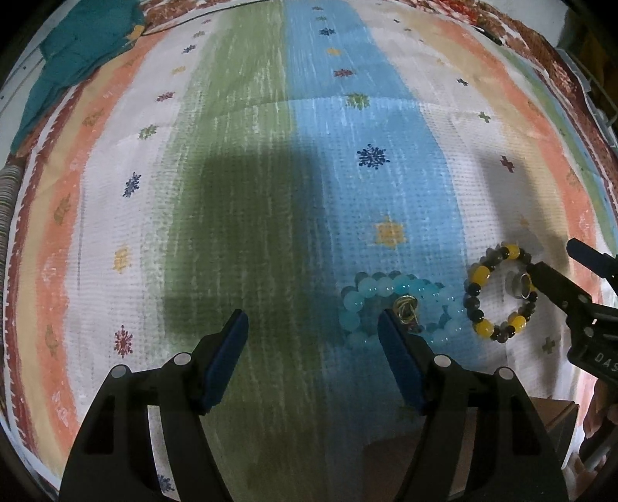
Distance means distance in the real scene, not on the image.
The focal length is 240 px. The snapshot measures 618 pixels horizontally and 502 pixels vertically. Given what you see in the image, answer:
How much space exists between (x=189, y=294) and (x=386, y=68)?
0.275m

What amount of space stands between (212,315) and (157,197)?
9.5 centimetres

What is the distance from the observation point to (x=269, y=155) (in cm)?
15.4

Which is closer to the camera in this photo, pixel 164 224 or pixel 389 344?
pixel 389 344

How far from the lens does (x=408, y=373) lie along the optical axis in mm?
75

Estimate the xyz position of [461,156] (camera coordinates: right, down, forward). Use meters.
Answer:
(0.124, -0.082, 0.158)

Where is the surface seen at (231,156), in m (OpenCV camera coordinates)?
(-0.058, -0.070, 0.152)

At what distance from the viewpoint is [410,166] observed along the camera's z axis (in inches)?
6.08

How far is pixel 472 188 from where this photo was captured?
0.152 metres

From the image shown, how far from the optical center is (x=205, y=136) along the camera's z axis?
156 mm

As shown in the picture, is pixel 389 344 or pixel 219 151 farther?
pixel 219 151

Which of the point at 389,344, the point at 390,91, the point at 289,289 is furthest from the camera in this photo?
the point at 390,91

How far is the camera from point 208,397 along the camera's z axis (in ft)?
0.204

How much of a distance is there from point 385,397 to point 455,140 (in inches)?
8.09

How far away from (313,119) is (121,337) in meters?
0.213

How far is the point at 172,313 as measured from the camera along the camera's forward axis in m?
0.122

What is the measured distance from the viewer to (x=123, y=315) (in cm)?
11.9
